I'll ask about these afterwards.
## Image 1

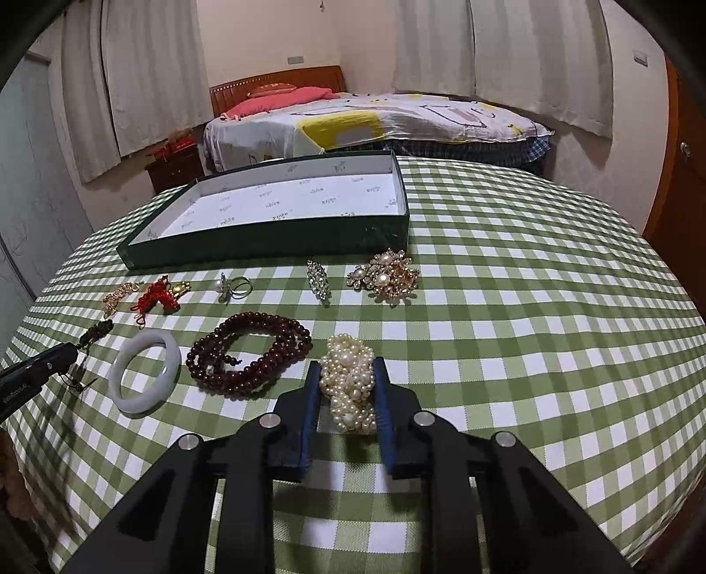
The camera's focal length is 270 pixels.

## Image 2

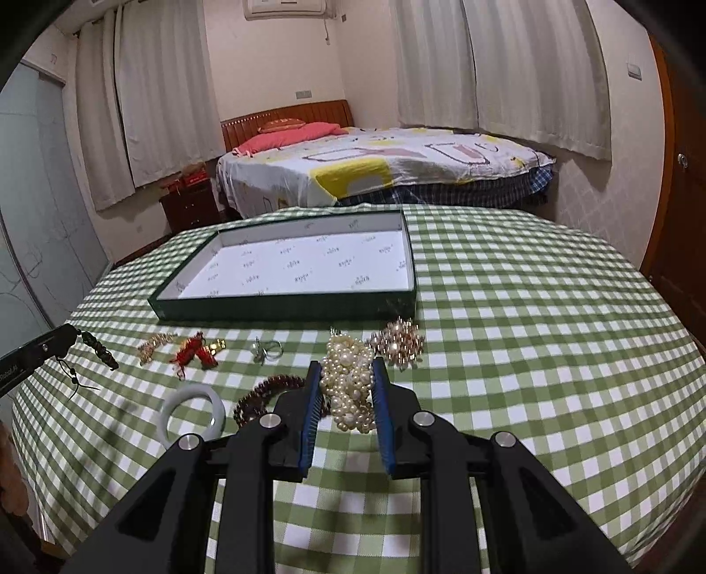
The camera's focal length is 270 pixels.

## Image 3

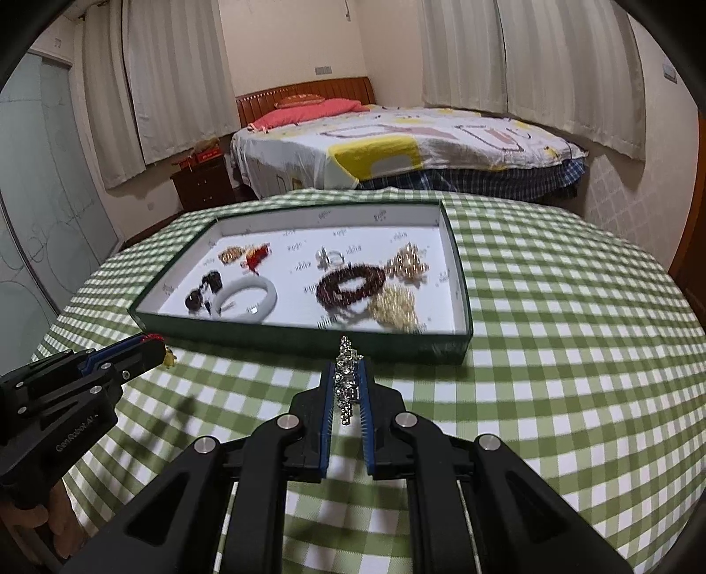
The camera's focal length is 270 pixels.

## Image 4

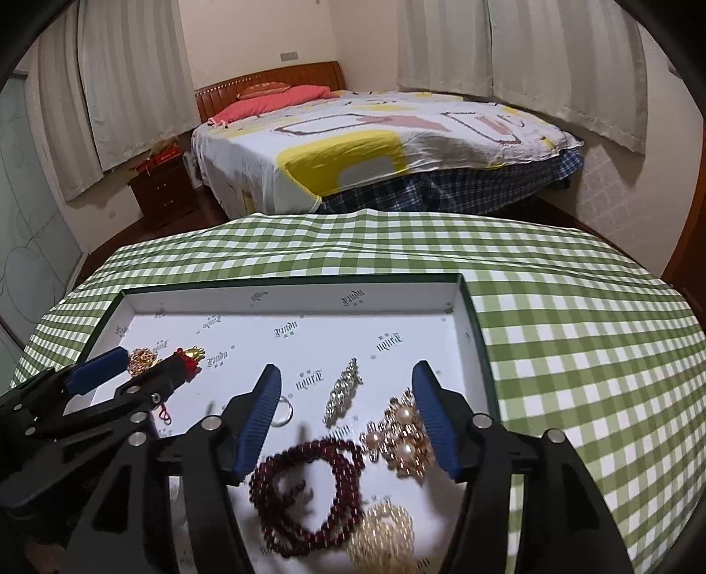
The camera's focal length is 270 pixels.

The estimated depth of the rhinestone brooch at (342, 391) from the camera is 16.1 cm.
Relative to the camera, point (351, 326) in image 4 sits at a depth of 19.7 cm.
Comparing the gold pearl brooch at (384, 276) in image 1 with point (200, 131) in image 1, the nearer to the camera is the gold pearl brooch at (384, 276) in image 1.
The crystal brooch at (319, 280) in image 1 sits 19.6 cm from the camera.
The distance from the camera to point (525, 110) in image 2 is 96.7 cm.
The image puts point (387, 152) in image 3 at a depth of 51.9 cm.
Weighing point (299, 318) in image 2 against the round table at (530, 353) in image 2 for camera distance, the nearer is the round table at (530, 353) in image 2.
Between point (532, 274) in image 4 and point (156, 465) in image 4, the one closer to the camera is point (156, 465) in image 4.
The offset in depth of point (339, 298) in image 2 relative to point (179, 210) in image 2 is -159.2 cm.
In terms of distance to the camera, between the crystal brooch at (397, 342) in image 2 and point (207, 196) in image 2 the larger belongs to point (207, 196) in image 2.
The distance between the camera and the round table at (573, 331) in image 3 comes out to 17.3 cm.
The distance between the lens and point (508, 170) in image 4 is 59.0 cm.
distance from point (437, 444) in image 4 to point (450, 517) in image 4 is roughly 7.1 cm
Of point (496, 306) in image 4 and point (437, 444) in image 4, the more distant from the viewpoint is point (496, 306) in image 4.
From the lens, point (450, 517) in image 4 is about 9.9 cm away.
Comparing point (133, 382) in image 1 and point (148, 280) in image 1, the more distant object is point (148, 280) in image 1.
